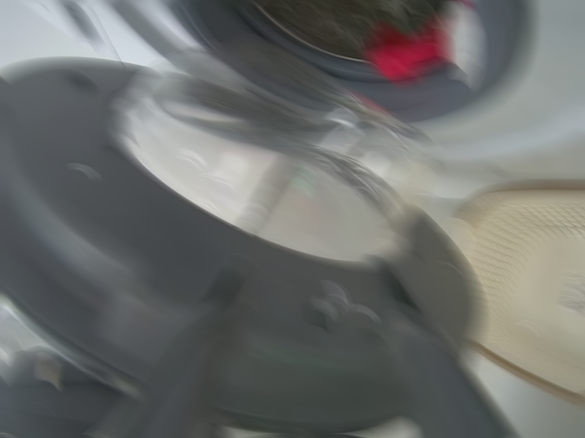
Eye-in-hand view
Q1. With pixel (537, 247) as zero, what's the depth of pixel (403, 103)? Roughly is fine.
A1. -8 cm

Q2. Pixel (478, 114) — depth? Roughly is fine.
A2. 31 cm

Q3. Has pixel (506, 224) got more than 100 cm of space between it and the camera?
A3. nope

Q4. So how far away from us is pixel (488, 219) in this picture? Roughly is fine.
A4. 44 cm

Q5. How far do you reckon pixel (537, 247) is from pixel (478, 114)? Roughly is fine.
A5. 28 cm

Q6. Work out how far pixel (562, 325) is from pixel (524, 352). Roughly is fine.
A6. 10 cm

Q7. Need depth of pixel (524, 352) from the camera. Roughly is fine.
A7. 38 cm

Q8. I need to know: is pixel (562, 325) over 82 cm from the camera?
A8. nope

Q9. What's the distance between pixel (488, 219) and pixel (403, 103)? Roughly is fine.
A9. 22 cm

